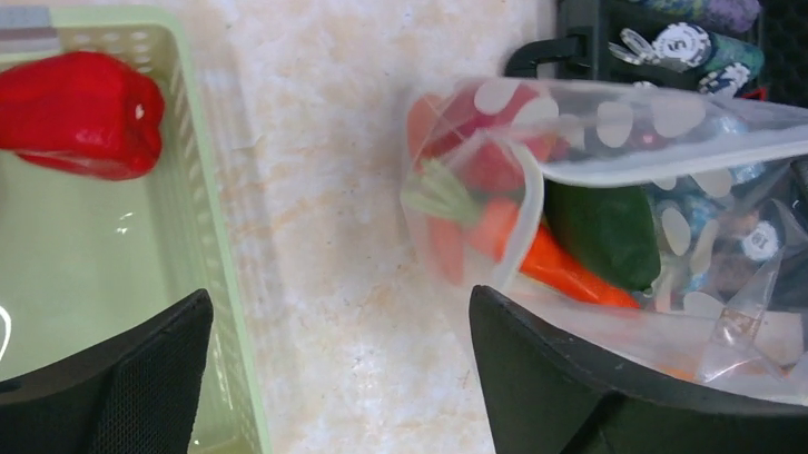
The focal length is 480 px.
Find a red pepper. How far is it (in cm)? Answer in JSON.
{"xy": [75, 110], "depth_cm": 26.0}
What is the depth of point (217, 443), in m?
0.345
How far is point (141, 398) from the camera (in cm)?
9.5
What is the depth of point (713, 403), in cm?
6.4
